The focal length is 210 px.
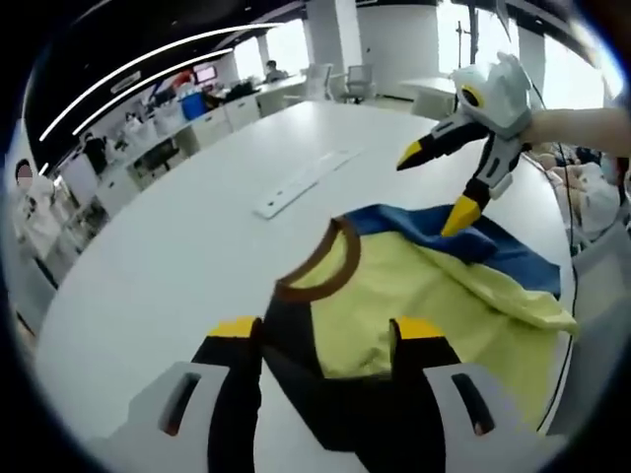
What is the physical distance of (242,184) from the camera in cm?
44.4

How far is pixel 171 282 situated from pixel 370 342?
31.4 cm

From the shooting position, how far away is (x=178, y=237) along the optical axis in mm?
347

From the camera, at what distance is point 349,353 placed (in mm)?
181

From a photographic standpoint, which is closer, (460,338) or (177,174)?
(460,338)

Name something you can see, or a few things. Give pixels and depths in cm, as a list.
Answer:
- white tabletop (168, 255): 31.6 cm
- garment (425, 295): 21.5 cm

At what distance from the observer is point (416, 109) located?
181.2cm

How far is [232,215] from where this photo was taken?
370 mm

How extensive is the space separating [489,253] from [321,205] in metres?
0.272

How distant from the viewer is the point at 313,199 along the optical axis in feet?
1.217

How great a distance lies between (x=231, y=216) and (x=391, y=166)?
34.9 cm

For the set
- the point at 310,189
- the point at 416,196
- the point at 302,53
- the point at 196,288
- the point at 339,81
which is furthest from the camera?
the point at 302,53

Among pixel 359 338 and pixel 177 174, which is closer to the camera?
pixel 359 338

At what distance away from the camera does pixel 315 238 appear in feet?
0.999

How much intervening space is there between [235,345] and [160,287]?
1.014 feet

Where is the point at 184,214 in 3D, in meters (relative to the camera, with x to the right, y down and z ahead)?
(-0.317, -0.038, 0.402)

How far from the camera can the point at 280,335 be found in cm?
20.4

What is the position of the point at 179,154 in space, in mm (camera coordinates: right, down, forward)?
(-1971, -1051, 2232)
